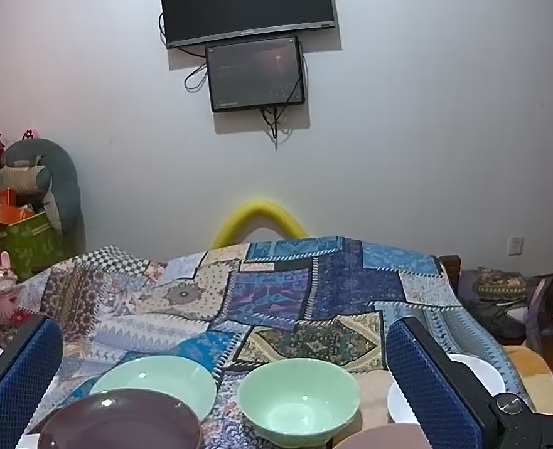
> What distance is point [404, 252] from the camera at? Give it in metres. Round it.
1.0m
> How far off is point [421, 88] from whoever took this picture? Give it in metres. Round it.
1.5m
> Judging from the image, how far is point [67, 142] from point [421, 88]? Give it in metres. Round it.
1.7m
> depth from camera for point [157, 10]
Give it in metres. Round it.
1.5m
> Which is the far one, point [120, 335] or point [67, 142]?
Point [67, 142]
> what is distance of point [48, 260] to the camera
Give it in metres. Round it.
1.6m
